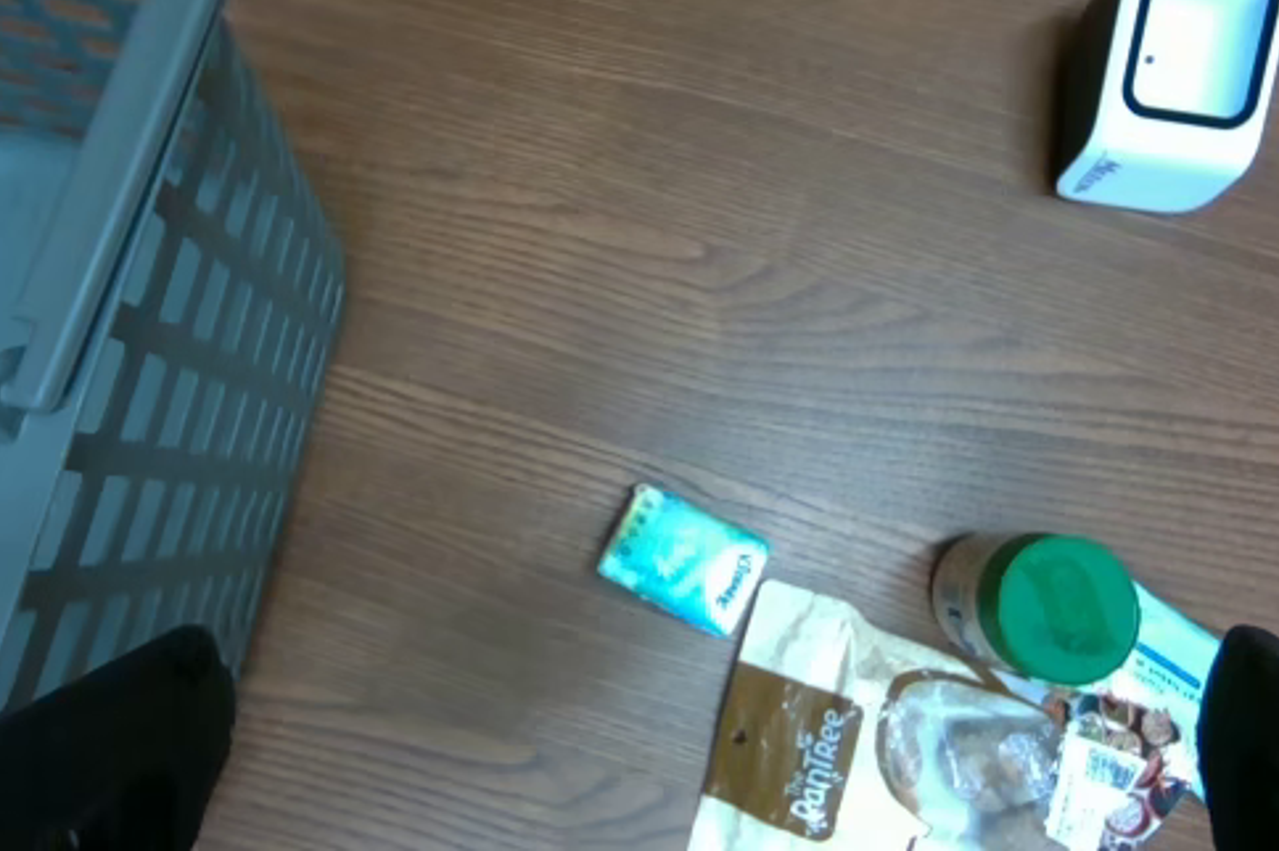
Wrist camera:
### Any idea how wide the green lid at (1060, 601) is, in cm? Roughly is fine.
about 7 centimeters

### Any idea how wide the mint-green packet at (683, 558) is, in cm? Roughly is fine.
about 5 centimeters

### Between the mint-green packet at (683, 558) and the grey basket at (85, 281), which is at greater depth?
the mint-green packet

### For this image, determine the depth of the barcode at (1113, 773). I need it in cm. Roughly is fine.
about 41 centimeters

